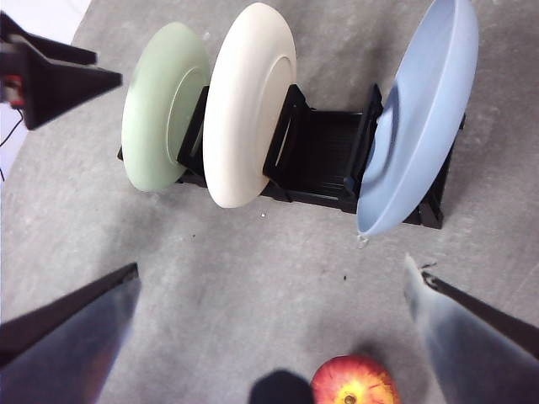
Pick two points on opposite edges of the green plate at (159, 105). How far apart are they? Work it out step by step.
Actual size ~ 18.9 cm
Opposite edges: (140, 189), (184, 25)
Size in the image = sqrt((184 - 140)**2 + (189 - 25)**2) = 170 px
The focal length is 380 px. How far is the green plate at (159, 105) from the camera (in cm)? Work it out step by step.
Distance from the camera = focal length * actual size / size in the image = 380 * 18.9 / 170 = 42.2 cm
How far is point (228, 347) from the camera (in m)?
0.423
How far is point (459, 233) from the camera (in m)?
0.353
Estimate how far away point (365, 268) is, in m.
0.383
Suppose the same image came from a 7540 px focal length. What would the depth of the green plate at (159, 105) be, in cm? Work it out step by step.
Distance from the camera = focal length * actual size / size in the image = 7540 * 18.9 / 170 = 838.3 cm
